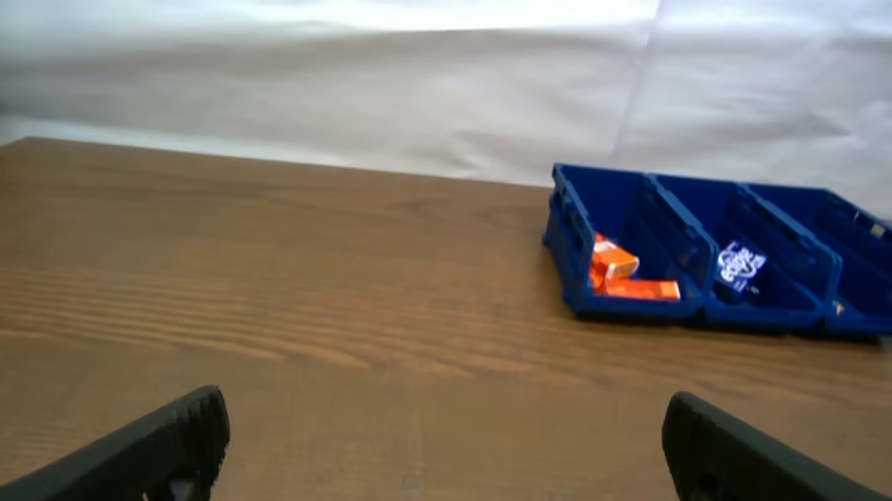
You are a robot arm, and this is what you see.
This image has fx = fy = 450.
(1) How far to the side of the end effector does the tray at (697,309) lie in meters? Tell me briefly.
Solution: 0.19m right, roughly.
(2) How far should the end effector advance along its axis to be level with the tray at (697,309) in meters? Tell me briefly.
Solution: Close to 0.24m.
